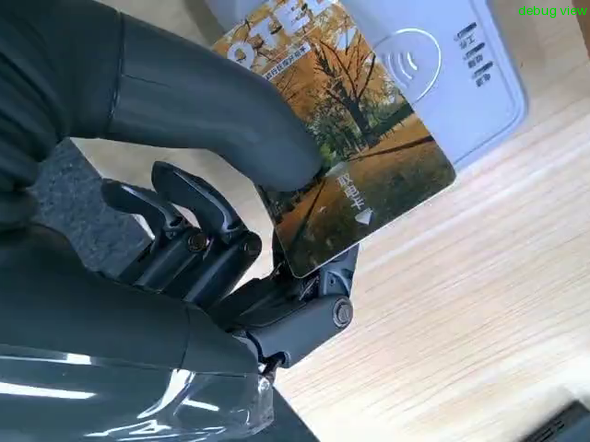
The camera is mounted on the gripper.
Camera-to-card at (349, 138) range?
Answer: 4.9 inches
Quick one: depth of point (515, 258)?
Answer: 8.6 inches
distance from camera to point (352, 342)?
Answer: 9.1 inches
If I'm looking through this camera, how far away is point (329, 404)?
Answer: 9.9 inches
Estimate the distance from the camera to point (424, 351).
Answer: 9.5 inches
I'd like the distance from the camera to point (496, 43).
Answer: 6.1 inches
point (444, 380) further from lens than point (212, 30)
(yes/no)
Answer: Yes
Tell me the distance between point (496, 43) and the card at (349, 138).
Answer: 3.3 inches
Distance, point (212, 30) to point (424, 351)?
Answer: 8.2 inches
